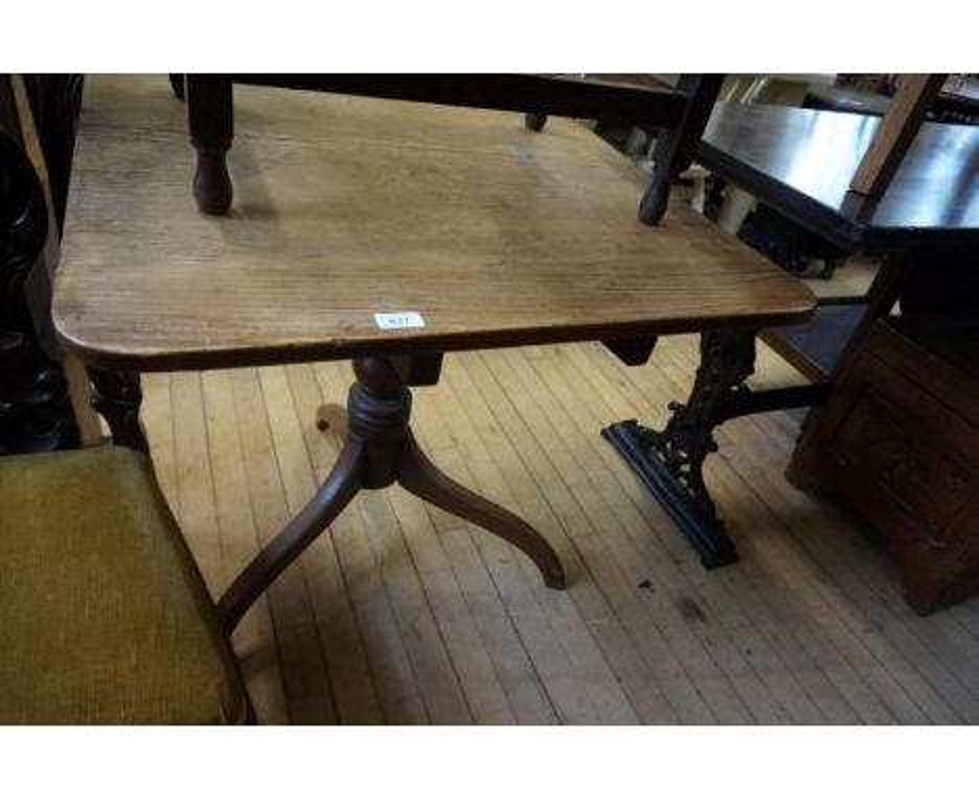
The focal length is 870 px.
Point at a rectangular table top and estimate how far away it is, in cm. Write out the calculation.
Position in the image: (375, 239)
Opposite edges: (67, 220), (808, 295)
Size in the image = √((808 − 67)² + (295 − 220)²) = 745 px
True size ≈ 85.0 cm
Depth = focal length × true size / size in the image = 870 × 85.0 / 745 = 99.3 cm
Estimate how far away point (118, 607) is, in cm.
93.4
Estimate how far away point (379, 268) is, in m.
0.940
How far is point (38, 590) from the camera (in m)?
0.935
